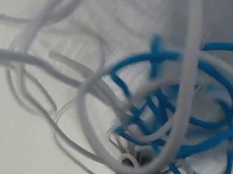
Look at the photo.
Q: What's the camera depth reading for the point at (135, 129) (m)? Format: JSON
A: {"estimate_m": 0.134}
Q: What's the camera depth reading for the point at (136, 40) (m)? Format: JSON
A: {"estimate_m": 0.113}
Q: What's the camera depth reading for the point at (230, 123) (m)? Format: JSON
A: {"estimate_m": 0.114}
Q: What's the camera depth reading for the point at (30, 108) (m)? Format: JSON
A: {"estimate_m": 0.156}
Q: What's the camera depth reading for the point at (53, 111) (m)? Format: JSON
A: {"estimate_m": 0.151}
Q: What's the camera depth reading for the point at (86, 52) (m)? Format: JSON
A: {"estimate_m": 0.125}
